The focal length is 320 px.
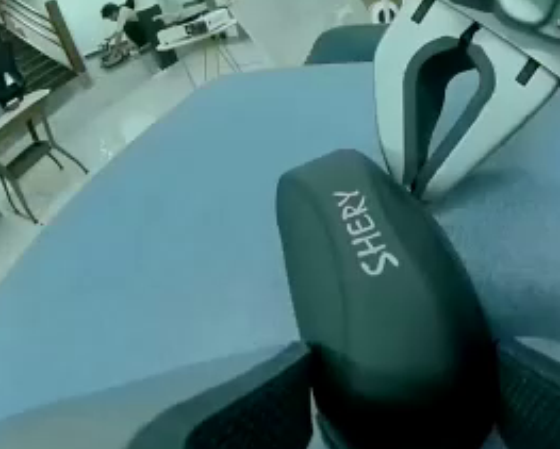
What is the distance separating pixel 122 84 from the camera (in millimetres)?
4259

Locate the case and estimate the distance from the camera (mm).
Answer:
(377, 286), 107 mm

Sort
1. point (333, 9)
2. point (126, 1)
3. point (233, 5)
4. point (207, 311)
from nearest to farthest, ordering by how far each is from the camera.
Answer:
1. point (207, 311)
2. point (233, 5)
3. point (333, 9)
4. point (126, 1)

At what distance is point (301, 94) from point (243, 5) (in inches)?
15.51

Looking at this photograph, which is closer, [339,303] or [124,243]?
[339,303]

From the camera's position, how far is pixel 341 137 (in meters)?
0.292

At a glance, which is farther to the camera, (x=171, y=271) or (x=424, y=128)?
(x=171, y=271)

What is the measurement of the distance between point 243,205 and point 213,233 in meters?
0.032

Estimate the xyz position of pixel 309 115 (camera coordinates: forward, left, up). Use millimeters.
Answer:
(340, -28, 117)

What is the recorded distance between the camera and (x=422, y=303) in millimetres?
99

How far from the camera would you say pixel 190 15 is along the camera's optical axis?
175.3 centimetres

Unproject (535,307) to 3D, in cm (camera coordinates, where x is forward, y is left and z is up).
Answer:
(12.7, -12.4, -4.7)

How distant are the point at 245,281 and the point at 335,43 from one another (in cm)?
42.0

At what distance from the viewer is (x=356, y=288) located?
0.110 meters

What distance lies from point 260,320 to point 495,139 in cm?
16.1

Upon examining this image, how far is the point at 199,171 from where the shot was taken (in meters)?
0.330

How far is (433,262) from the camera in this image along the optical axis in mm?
105

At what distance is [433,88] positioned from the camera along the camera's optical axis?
0.163m
